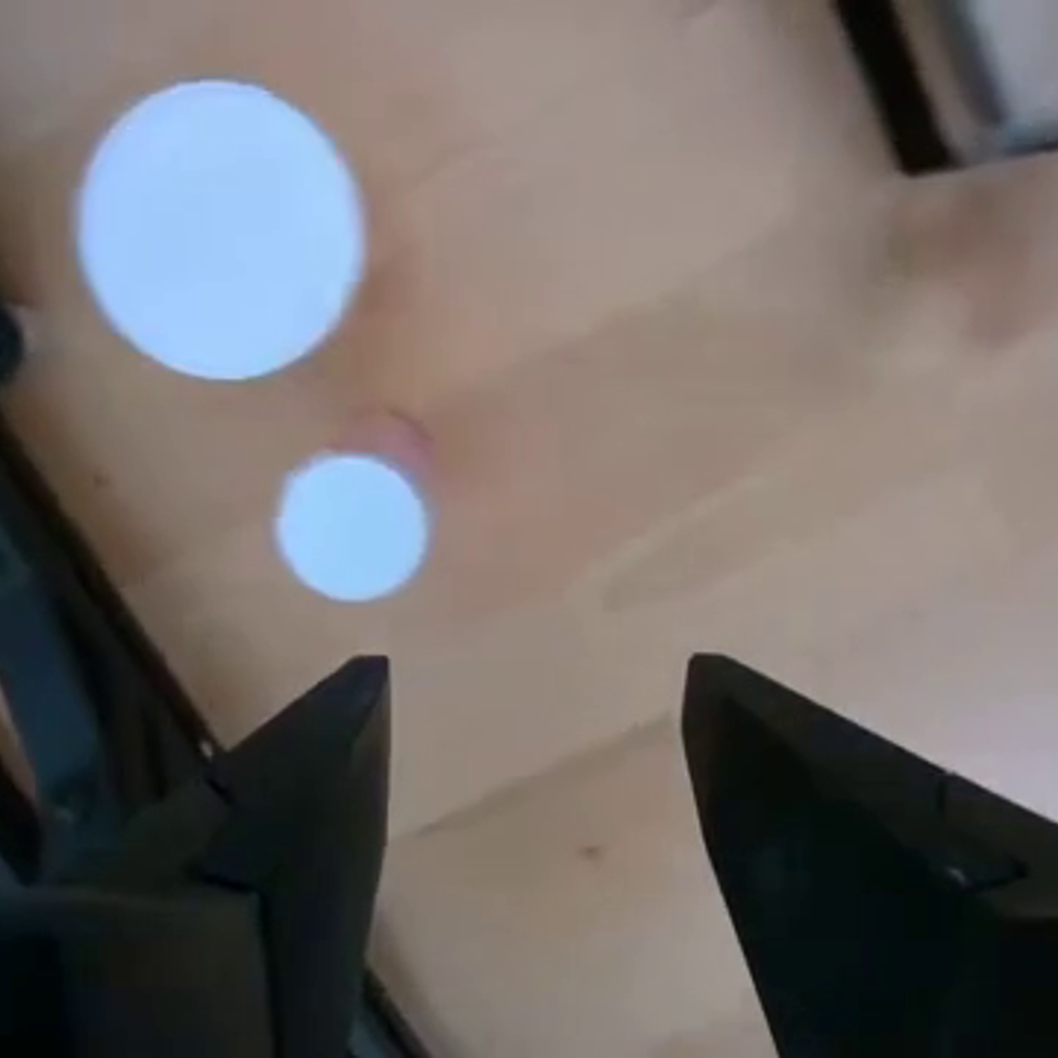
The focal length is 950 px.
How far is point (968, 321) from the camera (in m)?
0.212
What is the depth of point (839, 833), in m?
0.070
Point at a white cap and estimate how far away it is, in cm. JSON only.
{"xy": [221, 204], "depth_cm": 14.5}
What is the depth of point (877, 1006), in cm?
6.5
